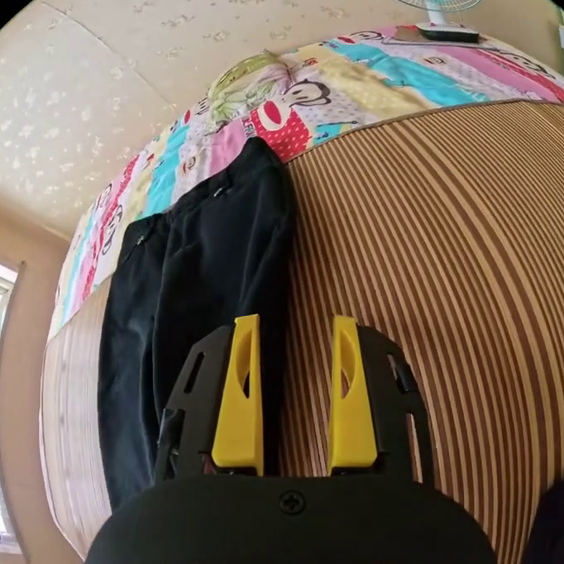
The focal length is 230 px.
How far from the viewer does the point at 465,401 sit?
0.124 metres

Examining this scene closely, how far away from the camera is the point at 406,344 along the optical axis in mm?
164

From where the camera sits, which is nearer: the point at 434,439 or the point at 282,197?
the point at 434,439

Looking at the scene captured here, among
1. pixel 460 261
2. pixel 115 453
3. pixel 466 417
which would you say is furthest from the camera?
pixel 115 453

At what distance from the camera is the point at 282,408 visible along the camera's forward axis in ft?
0.621

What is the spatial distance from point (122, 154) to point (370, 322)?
4.430ft

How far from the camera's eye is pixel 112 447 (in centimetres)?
26.9

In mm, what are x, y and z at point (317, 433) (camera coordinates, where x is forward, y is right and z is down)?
(165, 29, 126)

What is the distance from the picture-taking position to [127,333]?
1.159 ft

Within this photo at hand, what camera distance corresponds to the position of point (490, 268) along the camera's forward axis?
0.153m

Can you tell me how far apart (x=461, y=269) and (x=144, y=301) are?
1.415ft

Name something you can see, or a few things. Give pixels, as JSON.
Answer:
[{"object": "patterned cartoon quilt", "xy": [357, 85]}]

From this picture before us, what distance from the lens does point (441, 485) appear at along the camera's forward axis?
0.101m

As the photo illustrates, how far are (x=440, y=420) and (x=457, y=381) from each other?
33 millimetres

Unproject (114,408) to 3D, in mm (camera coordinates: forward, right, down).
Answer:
(302, -299, 205)

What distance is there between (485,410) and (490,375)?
0.028 metres

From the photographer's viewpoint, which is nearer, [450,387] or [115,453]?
[450,387]

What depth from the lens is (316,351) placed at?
19.8cm
